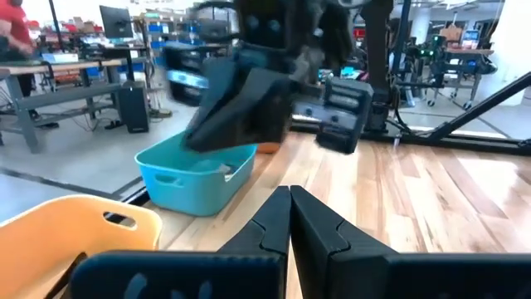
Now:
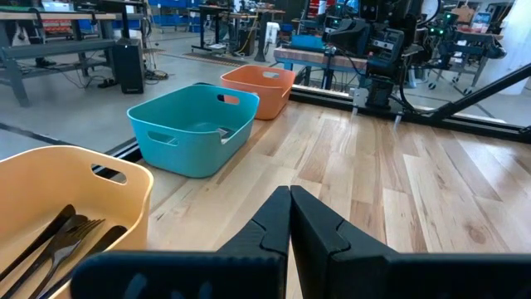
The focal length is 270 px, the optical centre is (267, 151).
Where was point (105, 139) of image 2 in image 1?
[112, 178]
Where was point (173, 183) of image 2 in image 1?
[181, 223]
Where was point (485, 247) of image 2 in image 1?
hidden
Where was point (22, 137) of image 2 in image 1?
[33, 183]
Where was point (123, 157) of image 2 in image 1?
[132, 201]
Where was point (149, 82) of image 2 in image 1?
[154, 120]
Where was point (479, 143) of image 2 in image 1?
[479, 160]
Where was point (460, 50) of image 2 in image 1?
[453, 68]
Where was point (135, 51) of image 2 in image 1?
[140, 93]
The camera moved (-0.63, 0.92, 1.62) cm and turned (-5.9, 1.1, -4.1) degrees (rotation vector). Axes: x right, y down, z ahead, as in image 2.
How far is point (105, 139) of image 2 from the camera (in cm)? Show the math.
In image 1: (112, 178)
Lens distortion: small
Without the rotation = (112, 178) rotated by (5.9, -1.1, 4.1) degrees = (105, 139)
Parallax in x = 105 - 105 = 0 px, too small to triangulate
Estimated depth ≈ 224.1 cm
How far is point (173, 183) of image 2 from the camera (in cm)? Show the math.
In image 1: (181, 223)
Lens distortion: small
Without the rotation = (181, 223) rotated by (5.9, -1.1, 4.1) degrees = (173, 188)
Parallax in y = 188 - 183 = 5 px, too small to triangulate
Estimated depth ≈ 36.7 cm
